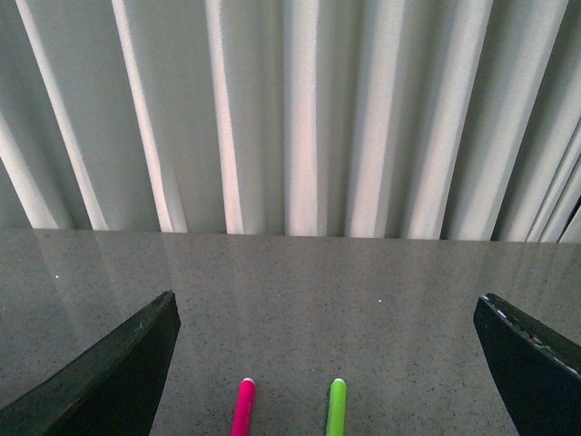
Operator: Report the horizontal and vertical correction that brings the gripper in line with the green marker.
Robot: Adjust 36 millimetres right and 268 millimetres down.
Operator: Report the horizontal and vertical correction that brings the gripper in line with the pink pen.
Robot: Adjust 55 millimetres left and 265 millimetres down.
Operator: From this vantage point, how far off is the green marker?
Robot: Depth: 347 millimetres.
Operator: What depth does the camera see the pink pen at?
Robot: Roughly 349 millimetres from the viewpoint.
